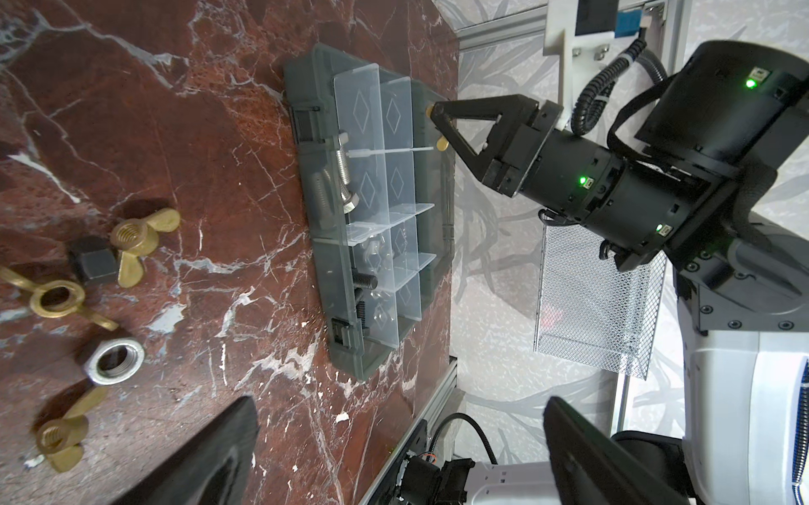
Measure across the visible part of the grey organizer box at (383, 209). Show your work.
Actual size ≈ 30.0 cm
Opposite edges: (358, 59), (405, 337)
Size in the image = √((405 − 358)² + (337 − 59)²) = 282 px
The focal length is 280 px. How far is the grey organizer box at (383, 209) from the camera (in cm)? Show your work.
Distance from the camera = focal length × actual size / size in the image = 280 × 30.0 / 282 = 29.8 cm
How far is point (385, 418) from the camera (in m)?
0.454
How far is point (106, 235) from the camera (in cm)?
15.6
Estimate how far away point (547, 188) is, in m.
0.226
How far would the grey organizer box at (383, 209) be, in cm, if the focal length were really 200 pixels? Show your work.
Distance from the camera = focal length × actual size / size in the image = 200 × 30.0 / 282 = 21.3 cm
